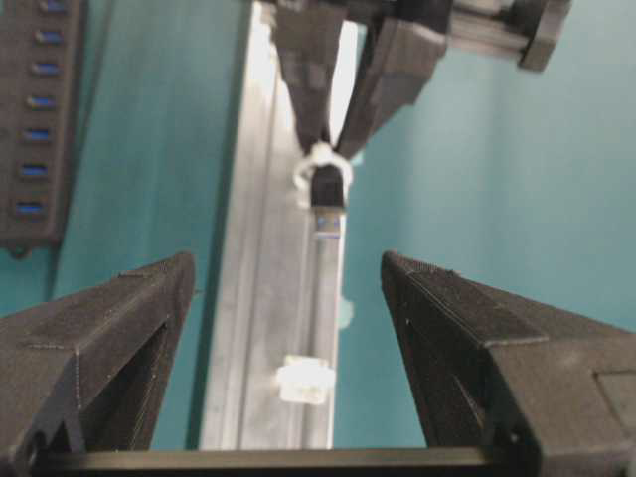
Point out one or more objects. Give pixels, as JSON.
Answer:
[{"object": "white ring", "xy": [320, 164]}]

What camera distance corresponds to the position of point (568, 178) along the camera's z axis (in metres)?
0.355

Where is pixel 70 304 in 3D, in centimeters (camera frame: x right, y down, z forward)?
(-3.9, 1.1, 10.4)

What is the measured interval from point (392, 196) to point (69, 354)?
27.8cm

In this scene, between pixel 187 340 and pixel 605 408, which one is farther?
pixel 187 340

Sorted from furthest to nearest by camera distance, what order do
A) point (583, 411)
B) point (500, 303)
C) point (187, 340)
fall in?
1. point (187, 340)
2. point (500, 303)
3. point (583, 411)

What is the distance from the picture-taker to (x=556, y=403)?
72mm

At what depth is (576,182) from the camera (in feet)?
1.164

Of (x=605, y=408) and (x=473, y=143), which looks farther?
(x=473, y=143)

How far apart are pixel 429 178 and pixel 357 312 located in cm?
8.7

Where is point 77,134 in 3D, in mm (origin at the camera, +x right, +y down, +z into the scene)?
(-127, -56, 349)

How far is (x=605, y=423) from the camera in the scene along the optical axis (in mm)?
68

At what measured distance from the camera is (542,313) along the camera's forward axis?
0.312 feet

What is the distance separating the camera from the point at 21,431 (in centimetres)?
6.8

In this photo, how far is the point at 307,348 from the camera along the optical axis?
294 mm

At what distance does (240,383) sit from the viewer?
0.286 metres

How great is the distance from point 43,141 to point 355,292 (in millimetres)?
179

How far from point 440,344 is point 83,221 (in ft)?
0.873
